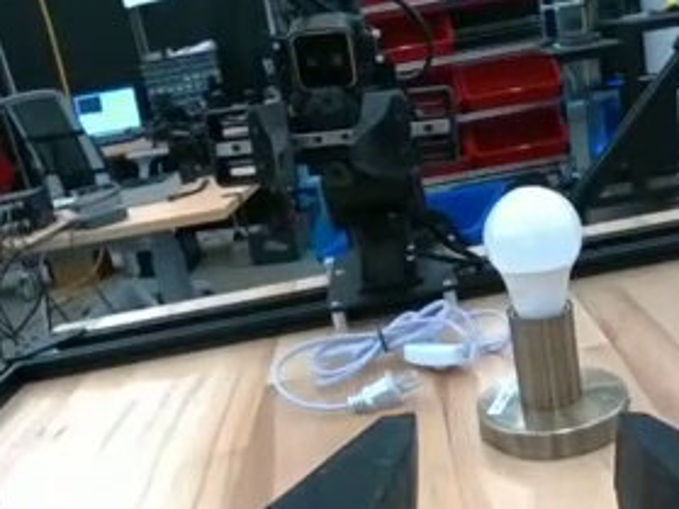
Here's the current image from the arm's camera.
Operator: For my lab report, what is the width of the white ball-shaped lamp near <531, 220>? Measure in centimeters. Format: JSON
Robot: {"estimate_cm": 5.2}
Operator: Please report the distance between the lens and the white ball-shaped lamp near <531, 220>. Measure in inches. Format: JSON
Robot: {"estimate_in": 17.9}
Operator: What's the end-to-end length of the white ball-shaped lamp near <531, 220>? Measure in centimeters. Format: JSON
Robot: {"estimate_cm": 7.6}
